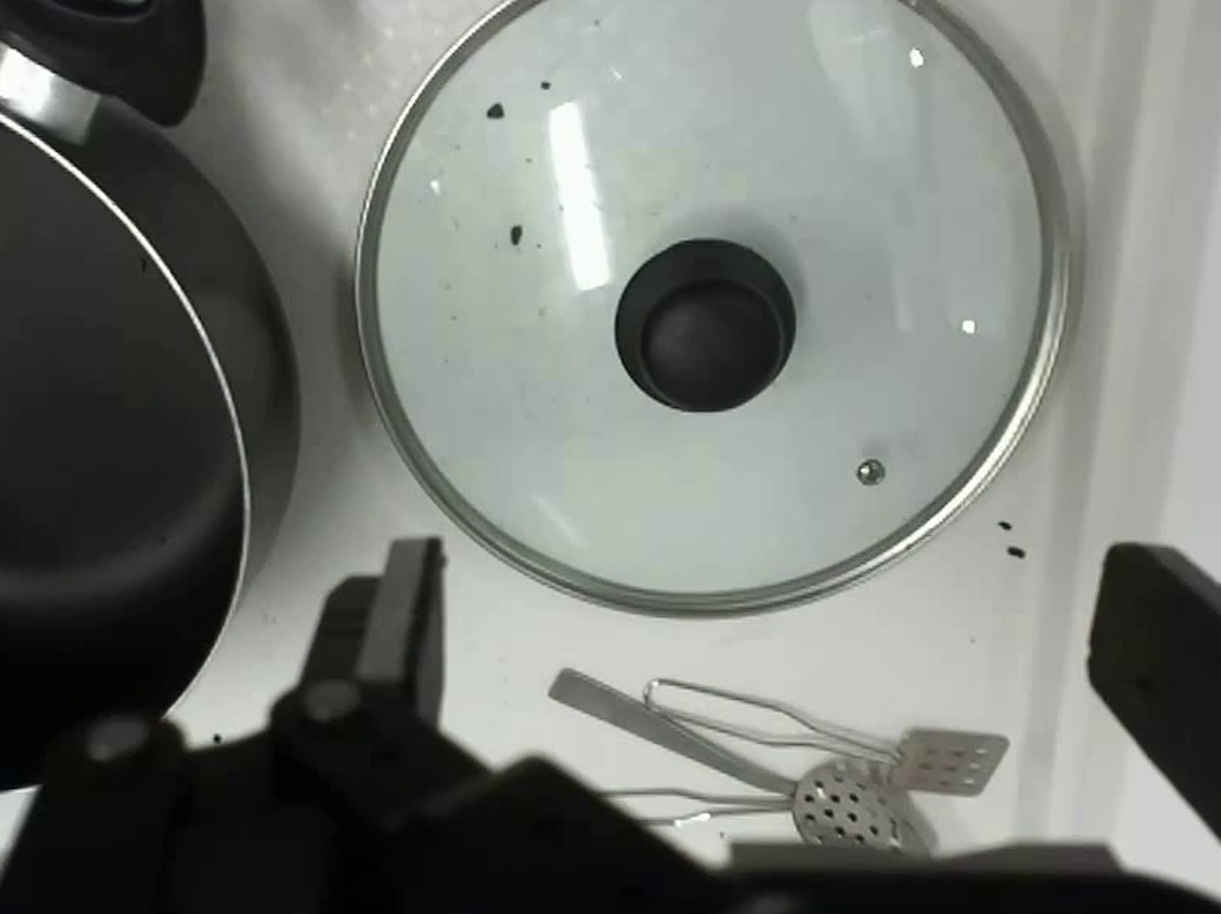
Seen from the camera, the lid located at (714, 245) lies at a depth of 40 centimeters.
Width-wise, the lid located at (714, 245) comes in at 25 centimeters.
The dark round knob located at (707, 313) measures 6 centimeters across.
